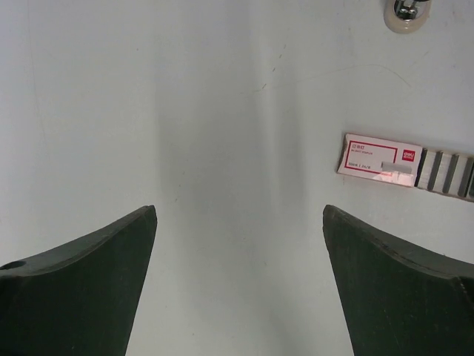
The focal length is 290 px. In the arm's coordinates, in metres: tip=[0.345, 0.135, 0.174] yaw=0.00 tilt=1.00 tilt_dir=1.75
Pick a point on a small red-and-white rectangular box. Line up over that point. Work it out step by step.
Small red-and-white rectangular box: at (372, 159)
Going straight down, the gripper lands at: (276, 200)
Gap right in the picture ≈ 0.095 m
Gap up in the picture ≈ 0.039 m
Picture right, in the arm's axes = (cos(yaw), sin(yaw)) = (cos(0.00), sin(0.00)) = (1.000, 0.000)
Picture up, in the arm's axes = (-sin(yaw), cos(yaw)) = (0.000, 1.000)
Move = gap right · picture right + gap up · picture up = 0.095 · (1.000, 0.000) + 0.039 · (0.000, 1.000) = (0.095, 0.039) m
Target = tip + move = (0.345, 0.135) + (0.095, 0.039) = (0.440, 0.174) m
Length of the move = √(0.095² + 0.039²) = 0.103 m
Lined up before the move (within 0.02 m)? 0.103 ≥ 0.02, so no
